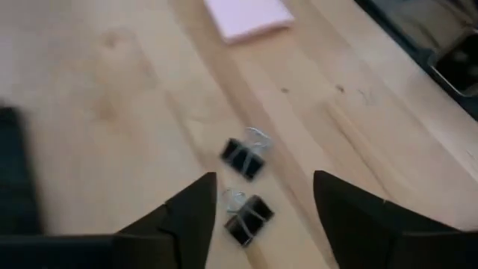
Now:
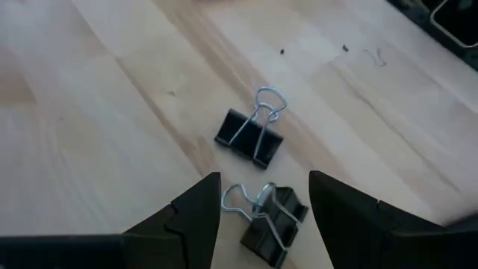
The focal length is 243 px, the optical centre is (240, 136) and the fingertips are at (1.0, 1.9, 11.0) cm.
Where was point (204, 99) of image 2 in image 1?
[218, 125]
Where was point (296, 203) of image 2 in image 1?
[264, 208]
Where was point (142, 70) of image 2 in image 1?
[181, 101]
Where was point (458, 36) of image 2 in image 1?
[455, 83]
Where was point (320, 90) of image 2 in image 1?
[308, 124]
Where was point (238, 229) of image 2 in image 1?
[224, 218]
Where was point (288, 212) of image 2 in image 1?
[257, 214]
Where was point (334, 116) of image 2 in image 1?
[314, 146]
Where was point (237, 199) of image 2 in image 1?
[228, 200]
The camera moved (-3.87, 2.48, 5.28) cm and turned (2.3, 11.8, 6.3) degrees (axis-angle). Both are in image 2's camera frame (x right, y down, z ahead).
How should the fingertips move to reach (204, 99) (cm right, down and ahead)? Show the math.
Match in image 1: (218, 125)
Lens distortion: small
Corrected for the turn = (218, 125) rotated by (-2.3, -11.8, -6.3) degrees = (165, 140)
Parallax in y = 140 - 99 = 41 px
Pixels from centre = 140 - 136 = 4 px
Depth = (focal length * move down - pixels from centre * move ahead) / parallax = (243 * 2.48 - 4 * 5.28) / 41 = (602.64 - 21.12) / 41 = 581.52 / 41 = 14.2 cm
Right of the camera = (x - centre x) * depth / focal length = (204 - 240) * 14.2 / 243 = -2.1 cm
Down from the camera = (y - centre y) * depth / focal length = (99 - 136) * 14.2 / 243 = -2.2 cm
From the fingertips = (right, down, depth) - fingertips = (-2.1, -2.2, 14.2) - (1.0, 1.9, 11.0) = (-3.1, -4.1, 3.2) cm
Between the fingers? no
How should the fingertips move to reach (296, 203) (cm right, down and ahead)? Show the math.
Match in image 1: (264, 208)
Lens distortion: small
Corrected for the turn = (264, 208) rotated by (-2.3, -11.8, -6.3) degrees = (222, 218)
Parallax in x = 222 - 296 = -74 px
Pixels from centre = 222 - 240 = -18 px
Depth = (focal length * move right - pixels from centre * move ahead) / parallax = (243 * (-3.87) - (-18) * 5.28) / (-74) = (-940.41 - (-95.04)) / (-74) = -845.37 / (-74) = 11.4 cm
Right of the camera = (x - centre x) * depth / focal length = (296 - 240) * 11.4 / 243 = 2.6 cm
Down from the camera = (y - centre y) * depth / focal length = (203 - 136) * 11.4 / 243 = 3.1 cm
From the fingertips = (right, down, depth) - fingertips = (2.6, 3.1, 11.4) - (1.0, 1.9, 11.0) = (1.6, 1.2, 0.4) cm
Between the fingers? maybe
